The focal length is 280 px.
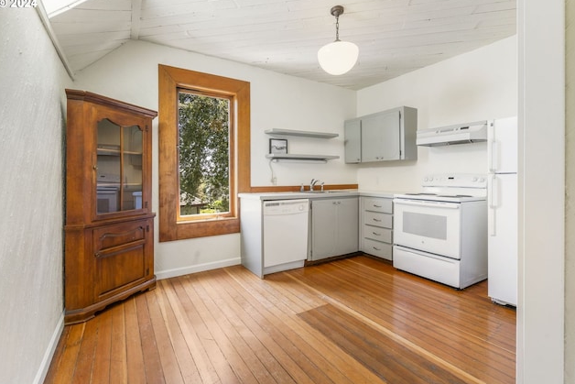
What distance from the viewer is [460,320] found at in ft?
7.24

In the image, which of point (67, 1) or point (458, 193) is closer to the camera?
point (67, 1)

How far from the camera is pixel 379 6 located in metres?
2.45

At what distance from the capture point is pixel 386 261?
12.2 feet

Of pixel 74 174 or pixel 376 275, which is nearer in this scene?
pixel 74 174

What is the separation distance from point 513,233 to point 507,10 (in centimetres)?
199

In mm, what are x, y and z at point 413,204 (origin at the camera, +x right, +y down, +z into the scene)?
(1431, 146, 3181)

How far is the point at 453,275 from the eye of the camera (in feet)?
9.14

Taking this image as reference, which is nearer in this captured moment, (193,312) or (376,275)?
(193,312)

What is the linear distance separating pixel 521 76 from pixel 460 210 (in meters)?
2.56

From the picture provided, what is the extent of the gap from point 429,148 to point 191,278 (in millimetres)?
3422

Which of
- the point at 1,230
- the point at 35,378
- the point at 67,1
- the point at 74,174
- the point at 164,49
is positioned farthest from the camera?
the point at 164,49

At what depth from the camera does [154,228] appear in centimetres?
310

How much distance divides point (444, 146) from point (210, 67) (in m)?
3.11

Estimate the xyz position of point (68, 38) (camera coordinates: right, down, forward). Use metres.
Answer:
(-1.65, -1.15, 2.12)

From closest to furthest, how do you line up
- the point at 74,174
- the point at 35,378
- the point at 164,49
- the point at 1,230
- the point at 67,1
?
the point at 1,230
the point at 35,378
the point at 67,1
the point at 74,174
the point at 164,49

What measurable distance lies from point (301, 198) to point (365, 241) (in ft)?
3.98

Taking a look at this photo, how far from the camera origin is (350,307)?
7.99 ft

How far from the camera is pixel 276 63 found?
368 cm

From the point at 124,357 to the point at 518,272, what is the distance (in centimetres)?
212

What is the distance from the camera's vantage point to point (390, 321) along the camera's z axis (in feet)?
7.20

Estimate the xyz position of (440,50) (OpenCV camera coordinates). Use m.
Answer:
(1.83, -1.68, 3.34)

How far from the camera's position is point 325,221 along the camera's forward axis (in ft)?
12.0
